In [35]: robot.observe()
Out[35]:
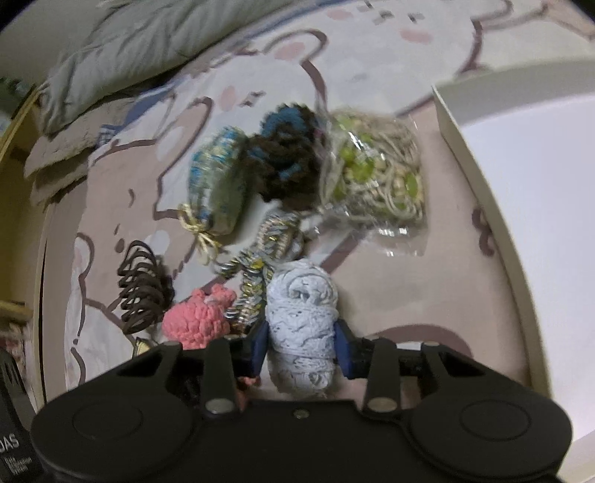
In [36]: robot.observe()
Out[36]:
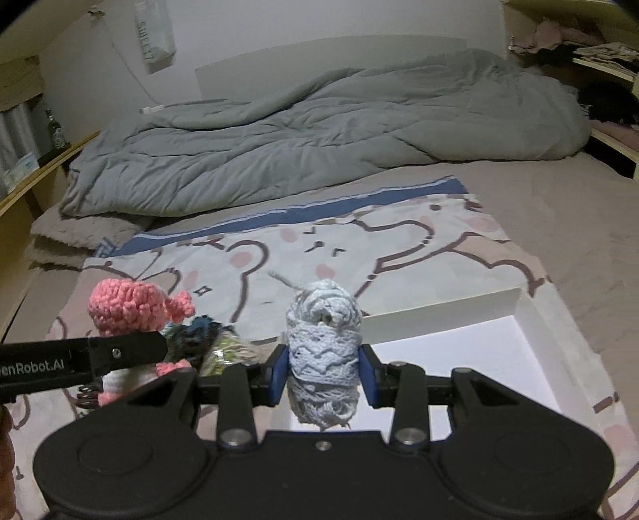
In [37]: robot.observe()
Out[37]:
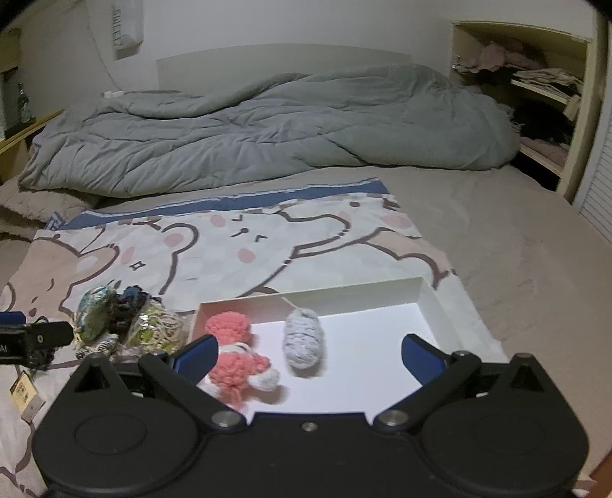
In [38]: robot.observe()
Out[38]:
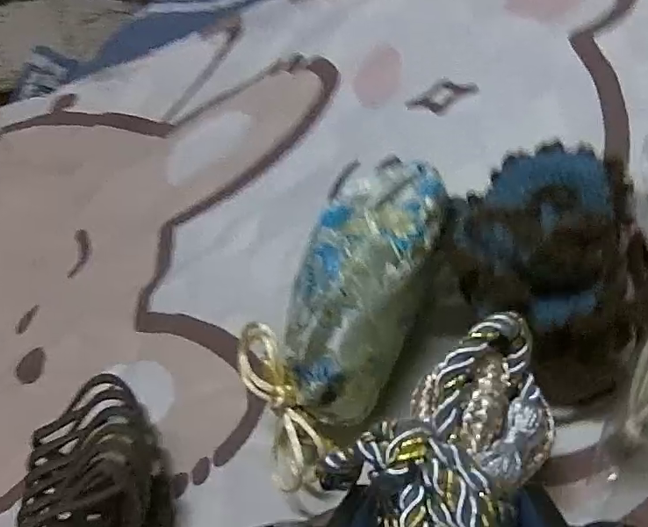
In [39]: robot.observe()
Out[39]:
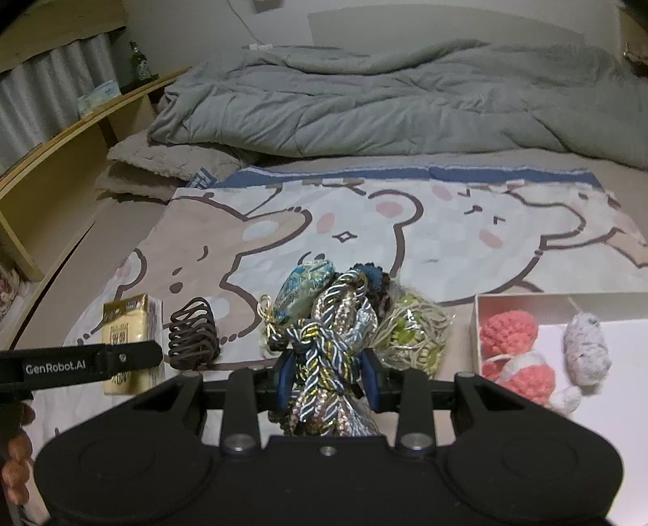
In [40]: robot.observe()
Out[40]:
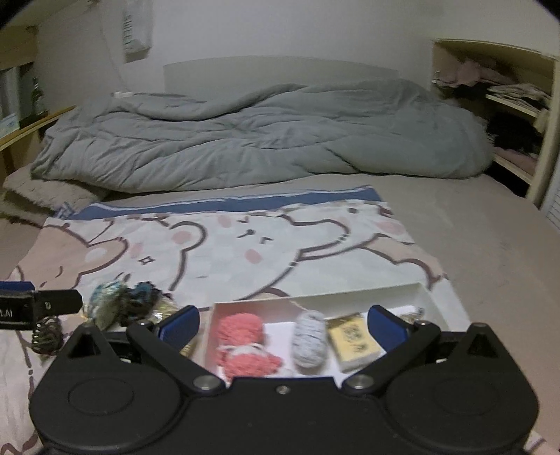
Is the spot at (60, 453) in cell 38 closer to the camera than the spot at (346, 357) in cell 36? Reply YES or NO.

NO

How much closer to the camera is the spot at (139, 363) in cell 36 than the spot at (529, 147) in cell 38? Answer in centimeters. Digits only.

15.6

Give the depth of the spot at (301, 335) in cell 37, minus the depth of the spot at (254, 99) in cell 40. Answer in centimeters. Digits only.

-65.1

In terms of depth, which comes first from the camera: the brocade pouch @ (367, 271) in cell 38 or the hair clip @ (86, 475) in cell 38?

brocade pouch

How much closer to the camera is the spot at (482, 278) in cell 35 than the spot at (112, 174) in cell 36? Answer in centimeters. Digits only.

50.5

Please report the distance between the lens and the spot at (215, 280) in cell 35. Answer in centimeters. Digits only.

24.9

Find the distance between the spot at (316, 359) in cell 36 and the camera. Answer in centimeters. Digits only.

12.4

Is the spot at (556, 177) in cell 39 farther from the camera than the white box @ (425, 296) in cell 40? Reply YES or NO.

YES

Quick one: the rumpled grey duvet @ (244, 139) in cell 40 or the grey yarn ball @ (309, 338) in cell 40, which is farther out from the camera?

rumpled grey duvet

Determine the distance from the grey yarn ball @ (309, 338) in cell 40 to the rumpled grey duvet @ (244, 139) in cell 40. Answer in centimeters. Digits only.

68.0

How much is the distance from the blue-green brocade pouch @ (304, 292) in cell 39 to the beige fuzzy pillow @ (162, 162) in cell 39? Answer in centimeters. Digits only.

62.3

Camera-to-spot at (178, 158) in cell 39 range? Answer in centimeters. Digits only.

65.6

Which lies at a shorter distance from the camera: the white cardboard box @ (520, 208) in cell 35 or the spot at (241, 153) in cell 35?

white cardboard box @ (520, 208) in cell 35

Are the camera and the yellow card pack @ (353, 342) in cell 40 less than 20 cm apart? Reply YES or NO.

NO

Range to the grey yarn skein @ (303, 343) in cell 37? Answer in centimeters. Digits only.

31.8

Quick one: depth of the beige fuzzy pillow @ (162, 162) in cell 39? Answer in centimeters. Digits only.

65.0

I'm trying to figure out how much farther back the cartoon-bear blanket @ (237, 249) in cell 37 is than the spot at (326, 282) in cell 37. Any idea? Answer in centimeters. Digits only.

6.9

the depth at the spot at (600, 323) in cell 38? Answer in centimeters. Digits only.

17.5

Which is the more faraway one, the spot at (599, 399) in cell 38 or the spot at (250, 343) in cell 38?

spot at (250, 343) in cell 38

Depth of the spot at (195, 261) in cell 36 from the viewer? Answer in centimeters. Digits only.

56.3

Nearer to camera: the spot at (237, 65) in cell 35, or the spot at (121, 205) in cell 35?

spot at (237, 65) in cell 35

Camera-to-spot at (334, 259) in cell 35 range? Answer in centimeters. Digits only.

20.4

